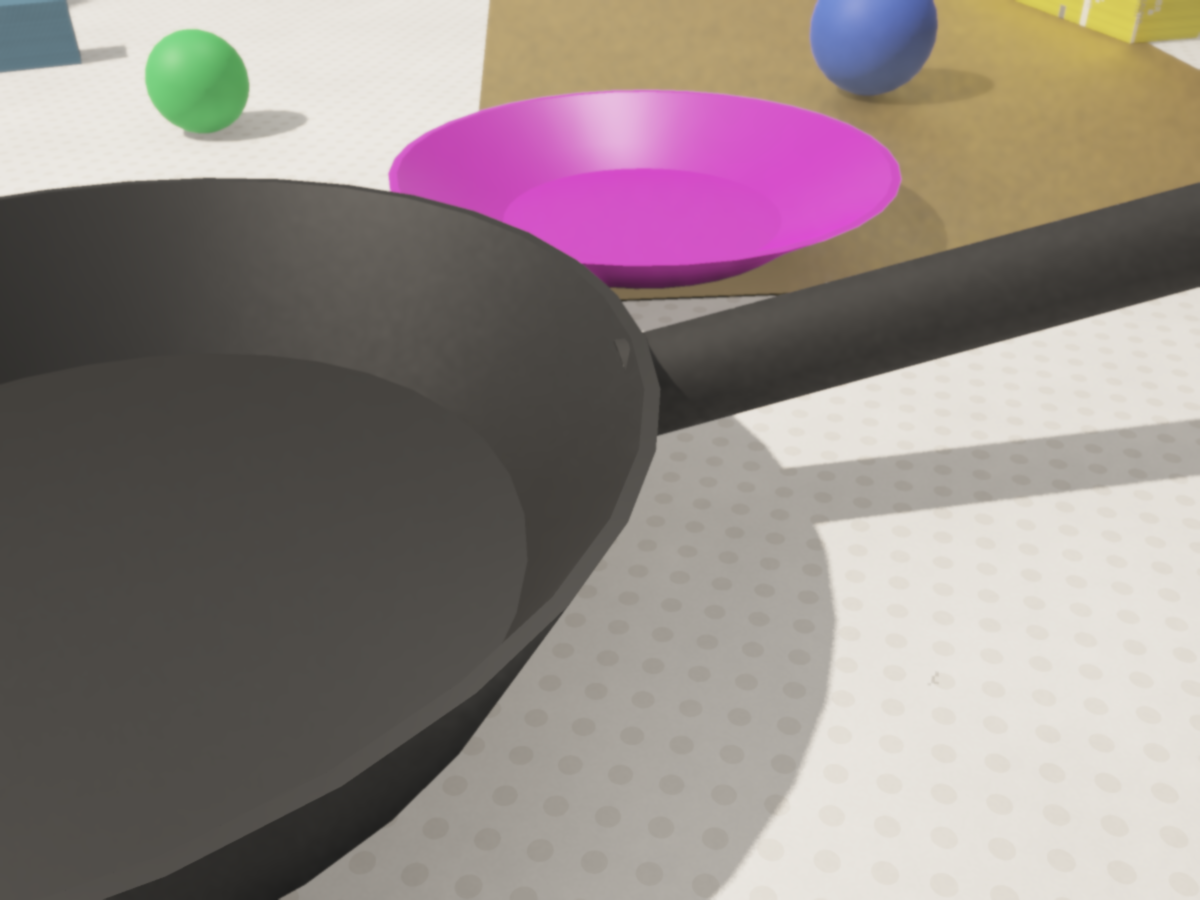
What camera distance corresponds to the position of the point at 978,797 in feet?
0.60

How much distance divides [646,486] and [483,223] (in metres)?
0.08

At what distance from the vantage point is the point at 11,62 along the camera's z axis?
0.57 metres

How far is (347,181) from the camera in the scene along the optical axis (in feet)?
1.42

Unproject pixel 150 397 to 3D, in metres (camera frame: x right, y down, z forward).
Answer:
(-0.117, -0.014, 0.289)

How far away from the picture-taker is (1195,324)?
0.32 metres

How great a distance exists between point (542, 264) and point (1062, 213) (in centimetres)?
22.5

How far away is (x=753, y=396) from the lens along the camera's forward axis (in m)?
0.23

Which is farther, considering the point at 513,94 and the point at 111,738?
the point at 513,94

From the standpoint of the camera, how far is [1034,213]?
39.5cm

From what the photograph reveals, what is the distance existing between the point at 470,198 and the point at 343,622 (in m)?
0.21

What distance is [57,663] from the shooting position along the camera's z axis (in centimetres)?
20.8

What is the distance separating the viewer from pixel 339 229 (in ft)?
0.99

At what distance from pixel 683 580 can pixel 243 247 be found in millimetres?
161

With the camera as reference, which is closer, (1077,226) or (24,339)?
(1077,226)

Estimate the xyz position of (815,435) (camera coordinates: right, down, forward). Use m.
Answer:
(0.054, -0.004, 0.277)

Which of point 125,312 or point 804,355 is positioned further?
point 125,312
